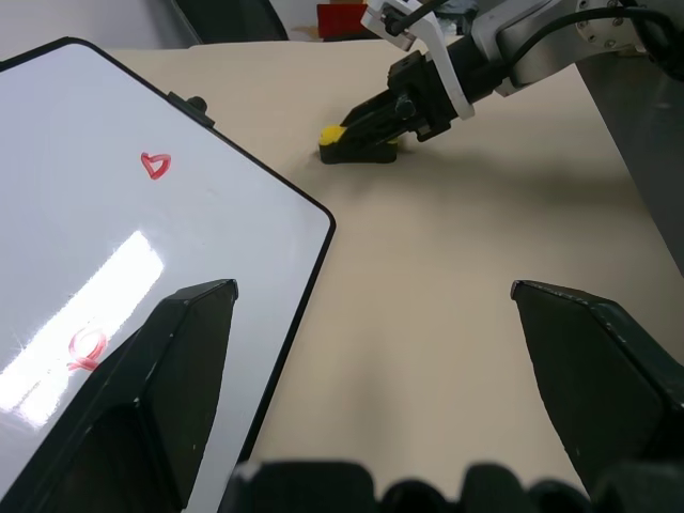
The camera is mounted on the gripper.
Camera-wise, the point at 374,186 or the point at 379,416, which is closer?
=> point at 379,416
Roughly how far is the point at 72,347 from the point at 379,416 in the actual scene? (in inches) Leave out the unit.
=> 5.2
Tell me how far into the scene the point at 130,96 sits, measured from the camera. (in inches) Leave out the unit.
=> 8.8
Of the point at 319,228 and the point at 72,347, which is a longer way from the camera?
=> point at 319,228
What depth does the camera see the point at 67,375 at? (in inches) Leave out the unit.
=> 5.9
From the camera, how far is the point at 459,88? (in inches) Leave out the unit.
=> 11.4
